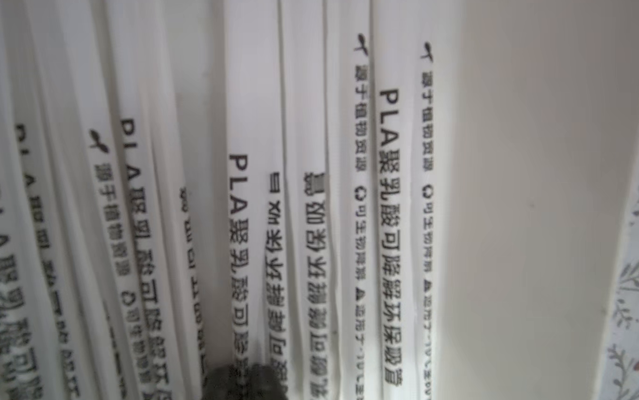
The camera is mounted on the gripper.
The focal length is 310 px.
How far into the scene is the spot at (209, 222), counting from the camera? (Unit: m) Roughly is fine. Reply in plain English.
The range from the camera to the spot at (209, 222) is 0.08 meters.
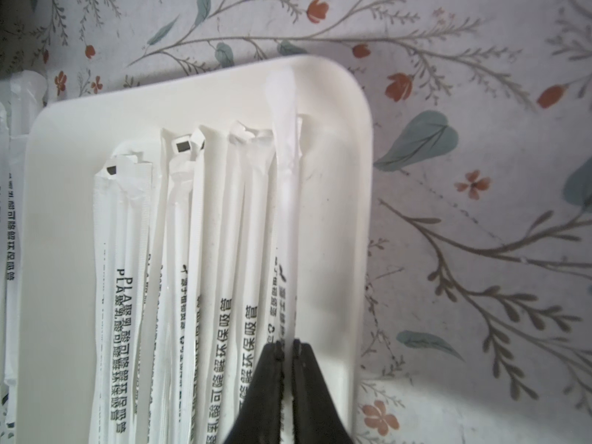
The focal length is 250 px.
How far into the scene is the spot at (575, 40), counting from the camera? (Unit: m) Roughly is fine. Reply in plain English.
The range from the camera to the spot at (575, 40) is 0.09 meters.
